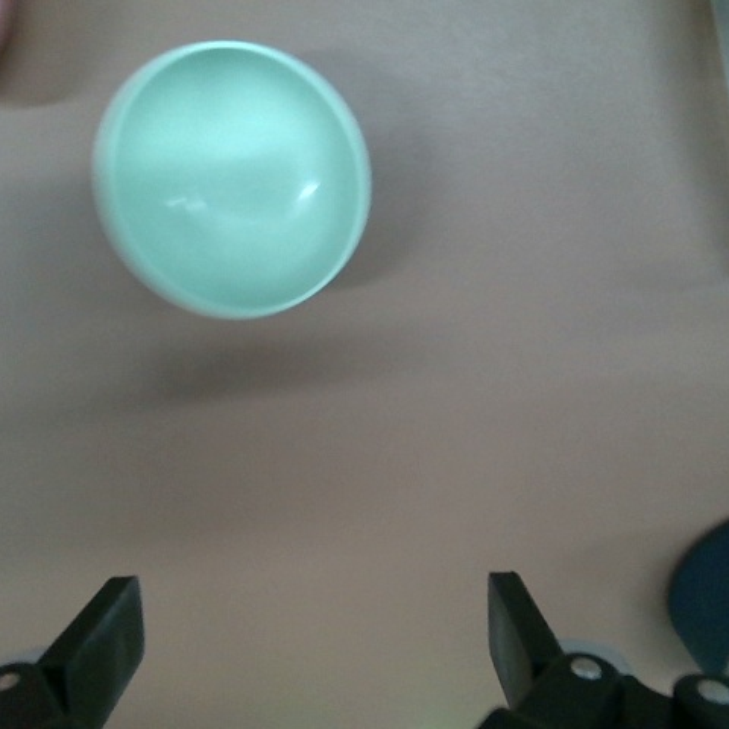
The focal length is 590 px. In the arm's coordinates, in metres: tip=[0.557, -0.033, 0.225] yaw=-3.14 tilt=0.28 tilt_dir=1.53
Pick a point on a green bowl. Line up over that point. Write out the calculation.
Green bowl: at (233, 183)
Spot straight below the gripper: (338, 323)
Error right in the picture ≈ -0.059 m
Error up in the picture ≈ 0.087 m
Picture right, in the arm's axes = (cos(yaw), sin(yaw)) = (cos(-3.14), sin(-3.14)) = (-1.000, -0.002)
Picture up, in the arm's axes = (-sin(yaw), cos(yaw)) = (0.002, -1.000)
Move = error right × picture right + error up × picture up = -0.059 × (-1.000, -0.002) + 0.087 × (0.002, -1.000) = (0.059, -0.087) m
New position = tip + move = (0.557, -0.033) + (0.059, -0.087) = (0.616, -0.120) m
Distance to move = √(0.059² + (-0.087)²) = 0.105 m
Lined up before moving (within 0.02 m)? 0.105 ≥ 0.02, so no
